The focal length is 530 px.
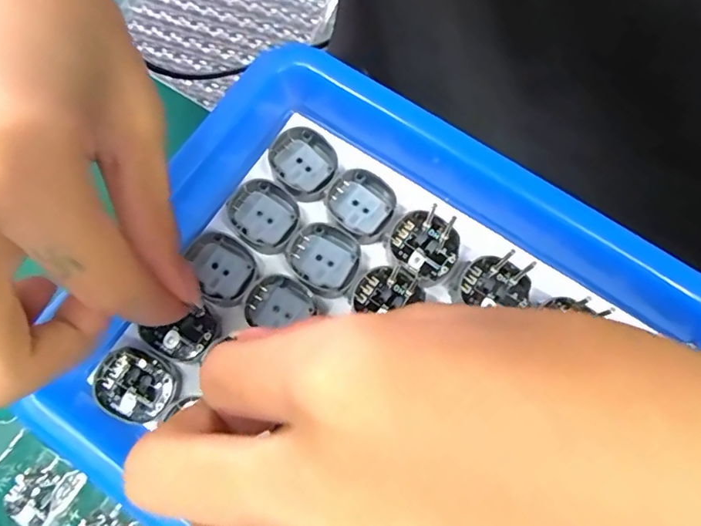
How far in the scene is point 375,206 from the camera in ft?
0.709

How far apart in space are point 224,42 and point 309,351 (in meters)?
0.772

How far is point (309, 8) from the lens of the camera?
0.789 metres

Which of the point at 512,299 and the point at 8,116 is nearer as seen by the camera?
the point at 8,116

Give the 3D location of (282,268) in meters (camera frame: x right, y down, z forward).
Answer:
(-0.027, 0.002, 0.214)

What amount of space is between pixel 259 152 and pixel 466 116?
0.110 m

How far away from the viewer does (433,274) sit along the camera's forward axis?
0.680 ft

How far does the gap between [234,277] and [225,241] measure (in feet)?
0.050

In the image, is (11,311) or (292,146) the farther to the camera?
(292,146)

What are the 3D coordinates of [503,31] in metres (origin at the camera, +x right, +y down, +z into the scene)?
(0.065, -0.099, 0.232)

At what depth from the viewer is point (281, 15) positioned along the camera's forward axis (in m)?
0.791

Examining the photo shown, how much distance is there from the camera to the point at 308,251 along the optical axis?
21.1 centimetres

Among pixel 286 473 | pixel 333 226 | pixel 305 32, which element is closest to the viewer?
pixel 286 473

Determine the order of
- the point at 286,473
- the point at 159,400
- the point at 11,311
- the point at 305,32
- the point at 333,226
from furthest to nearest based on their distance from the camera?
the point at 305,32 → the point at 333,226 → the point at 159,400 → the point at 11,311 → the point at 286,473

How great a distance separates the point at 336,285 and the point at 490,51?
12.8 centimetres

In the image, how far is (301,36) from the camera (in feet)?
2.580

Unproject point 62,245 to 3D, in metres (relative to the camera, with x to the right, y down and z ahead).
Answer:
(-0.067, -0.004, 0.122)

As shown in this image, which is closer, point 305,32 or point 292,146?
point 292,146

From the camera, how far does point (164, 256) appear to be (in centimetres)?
16.5

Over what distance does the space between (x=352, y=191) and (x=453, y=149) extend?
0.154ft

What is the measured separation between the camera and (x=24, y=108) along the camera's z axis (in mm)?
107

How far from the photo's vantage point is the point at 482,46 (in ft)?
0.792

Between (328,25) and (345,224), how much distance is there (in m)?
0.659
